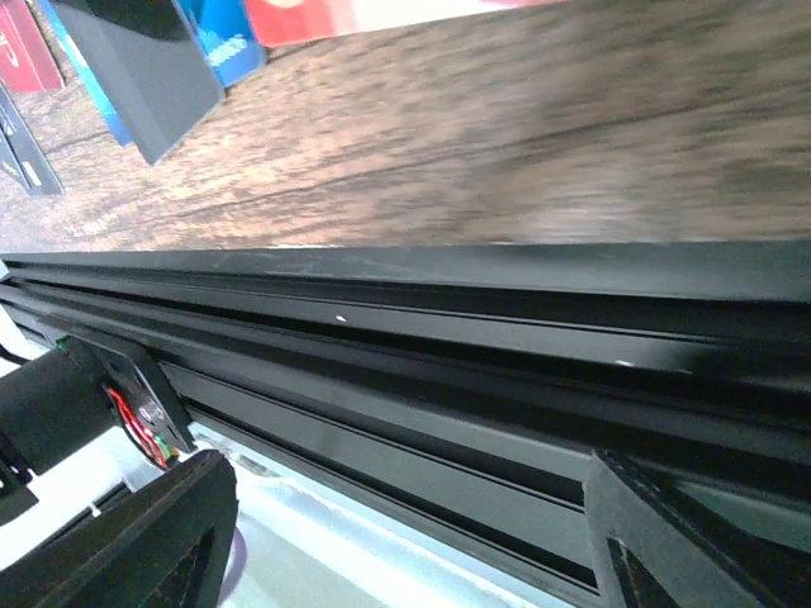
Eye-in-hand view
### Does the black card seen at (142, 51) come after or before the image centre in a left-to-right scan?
before

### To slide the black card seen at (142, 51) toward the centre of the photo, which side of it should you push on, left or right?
left

